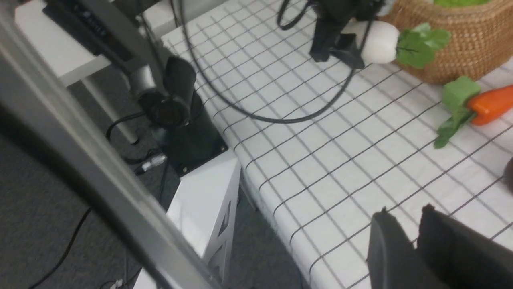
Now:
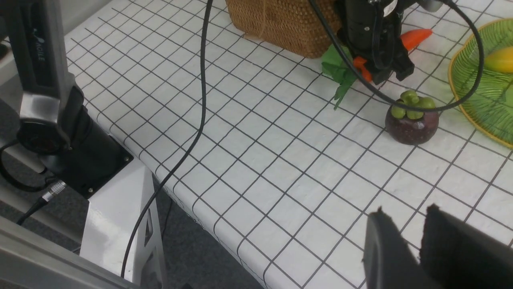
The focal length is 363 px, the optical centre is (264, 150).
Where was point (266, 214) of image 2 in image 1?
[348, 238]
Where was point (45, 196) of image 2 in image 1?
[144, 166]
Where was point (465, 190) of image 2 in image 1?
out of view
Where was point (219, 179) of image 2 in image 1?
[306, 189]
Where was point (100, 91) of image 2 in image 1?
[213, 78]
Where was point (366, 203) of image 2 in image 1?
hidden
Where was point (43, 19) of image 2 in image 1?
moved
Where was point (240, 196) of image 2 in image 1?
[324, 212]
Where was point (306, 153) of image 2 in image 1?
[404, 185]
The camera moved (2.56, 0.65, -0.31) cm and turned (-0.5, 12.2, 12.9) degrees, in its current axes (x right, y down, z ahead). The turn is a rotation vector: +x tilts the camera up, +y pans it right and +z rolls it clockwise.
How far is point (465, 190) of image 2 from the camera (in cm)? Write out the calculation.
Match in image 1: out of view, so can't triangulate
Depth by eye ≈ 44.1 cm
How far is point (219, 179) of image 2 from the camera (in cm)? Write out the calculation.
Match in image 1: (306, 189)
Lens distortion: small
Without the rotation = (306, 189) rotated by (0.5, -12.2, -12.9) degrees = (236, 184)
Shift in x = 236 − 219 = 17 px
Pixels from centre = 236 − 264 = -28 px
Depth = (focal length × move right − pixels from centre × move ahead) / shift = (363 × 2.56 − (-28) × (-0.31)) / 17 = (929.28 − 8.68) / 17 = 920.6 / 17 = 54.2 cm
